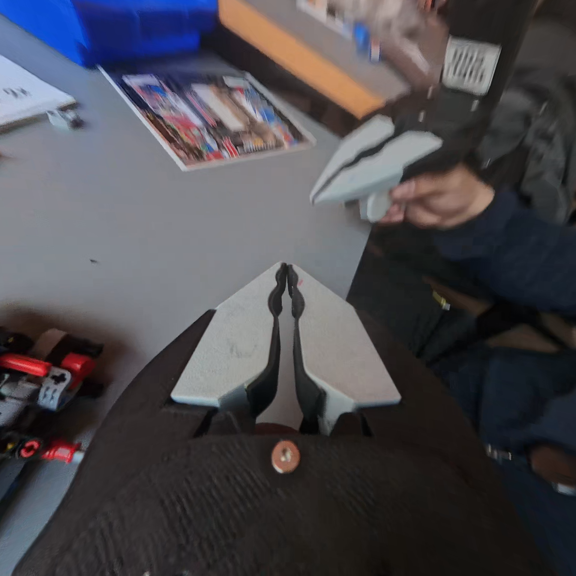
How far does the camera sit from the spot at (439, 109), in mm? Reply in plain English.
Looking through the camera, the spot at (439, 109) is about 194 mm away.

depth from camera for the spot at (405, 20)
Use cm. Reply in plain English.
The depth of the spot at (405, 20) is 49.2 cm.

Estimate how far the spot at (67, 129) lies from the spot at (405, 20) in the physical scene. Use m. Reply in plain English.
The vector from the spot at (405, 20) to the spot at (67, 129) has a length of 0.658 m.

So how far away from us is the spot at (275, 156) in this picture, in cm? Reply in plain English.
From where the picture was taken, the spot at (275, 156) is about 28.8 cm away.

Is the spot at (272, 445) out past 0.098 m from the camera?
No

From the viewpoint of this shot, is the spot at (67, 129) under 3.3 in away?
No

